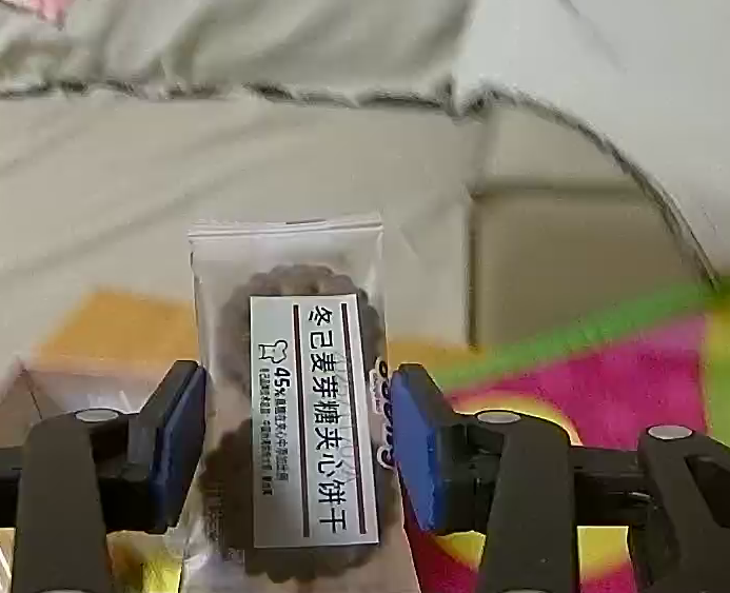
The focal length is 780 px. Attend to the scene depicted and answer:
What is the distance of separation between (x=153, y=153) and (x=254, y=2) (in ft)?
0.923

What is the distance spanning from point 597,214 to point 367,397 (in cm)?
33.2

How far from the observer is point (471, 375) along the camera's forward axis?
0.465 metres

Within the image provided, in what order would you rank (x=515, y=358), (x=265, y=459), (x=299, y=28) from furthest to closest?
(x=299, y=28)
(x=515, y=358)
(x=265, y=459)

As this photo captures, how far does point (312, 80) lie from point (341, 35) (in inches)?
3.01

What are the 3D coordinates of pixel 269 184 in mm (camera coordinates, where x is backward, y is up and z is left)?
(-821, 118, 101)

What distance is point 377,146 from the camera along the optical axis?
89.5 cm

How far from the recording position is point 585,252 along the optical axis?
44.4 cm

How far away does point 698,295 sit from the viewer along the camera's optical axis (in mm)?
441

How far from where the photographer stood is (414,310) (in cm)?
64.1

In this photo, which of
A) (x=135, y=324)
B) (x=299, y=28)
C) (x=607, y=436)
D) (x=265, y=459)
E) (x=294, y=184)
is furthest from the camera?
(x=299, y=28)

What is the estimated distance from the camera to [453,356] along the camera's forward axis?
19.26 inches

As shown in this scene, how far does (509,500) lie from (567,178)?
14.80 inches

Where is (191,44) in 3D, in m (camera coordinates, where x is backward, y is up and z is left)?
(-1.058, 0.357, 0.247)

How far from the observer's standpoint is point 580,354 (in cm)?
46.5

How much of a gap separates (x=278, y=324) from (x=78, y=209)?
0.726 meters

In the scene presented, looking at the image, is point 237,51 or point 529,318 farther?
point 237,51

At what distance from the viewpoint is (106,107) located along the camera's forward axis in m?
1.029

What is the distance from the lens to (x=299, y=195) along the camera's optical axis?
804 mm

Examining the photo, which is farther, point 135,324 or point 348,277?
point 135,324

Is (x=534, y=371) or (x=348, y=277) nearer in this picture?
(x=348, y=277)

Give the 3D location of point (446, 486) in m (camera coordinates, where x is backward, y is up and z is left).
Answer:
(-0.095, -0.024, -0.010)

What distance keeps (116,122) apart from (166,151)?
14.1 cm
